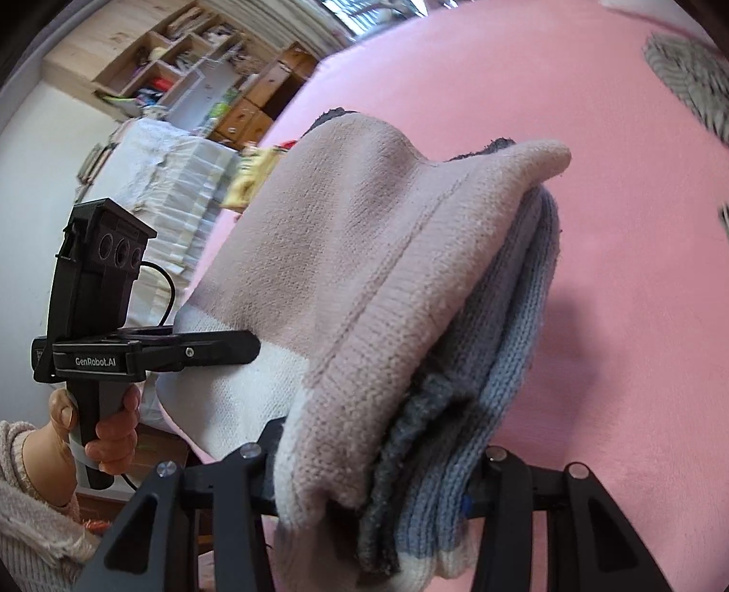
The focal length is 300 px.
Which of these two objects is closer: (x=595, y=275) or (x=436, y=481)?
(x=436, y=481)

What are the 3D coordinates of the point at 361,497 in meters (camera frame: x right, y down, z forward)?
(-0.001, 0.062, 0.076)

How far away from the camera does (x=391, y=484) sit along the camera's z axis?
76mm

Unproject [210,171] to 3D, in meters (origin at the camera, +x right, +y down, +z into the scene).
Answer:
(-0.785, -0.652, 1.267)

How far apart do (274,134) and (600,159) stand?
40.54 inches

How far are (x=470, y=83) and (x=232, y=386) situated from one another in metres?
0.60

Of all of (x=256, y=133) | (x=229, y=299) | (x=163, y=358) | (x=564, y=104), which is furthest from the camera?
(x=256, y=133)

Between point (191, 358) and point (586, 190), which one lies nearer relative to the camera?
point (191, 358)

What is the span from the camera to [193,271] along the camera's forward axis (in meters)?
1.20

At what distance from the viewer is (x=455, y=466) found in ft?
0.25

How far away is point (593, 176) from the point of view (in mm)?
244

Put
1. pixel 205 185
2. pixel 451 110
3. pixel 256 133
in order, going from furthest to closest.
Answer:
pixel 256 133, pixel 205 185, pixel 451 110

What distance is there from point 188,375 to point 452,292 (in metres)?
0.17

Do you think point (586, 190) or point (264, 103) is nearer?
point (586, 190)

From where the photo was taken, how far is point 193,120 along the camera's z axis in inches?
63.43

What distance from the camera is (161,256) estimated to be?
1.10m

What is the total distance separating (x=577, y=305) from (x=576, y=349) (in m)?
0.04

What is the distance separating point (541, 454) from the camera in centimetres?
19.2

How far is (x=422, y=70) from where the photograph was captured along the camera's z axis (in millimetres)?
542

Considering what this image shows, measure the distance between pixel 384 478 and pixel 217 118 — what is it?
2.00 m

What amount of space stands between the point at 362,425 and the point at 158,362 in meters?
0.14

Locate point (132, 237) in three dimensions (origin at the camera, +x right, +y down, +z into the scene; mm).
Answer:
(-186, -51, 179)

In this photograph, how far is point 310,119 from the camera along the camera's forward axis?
79.1 centimetres
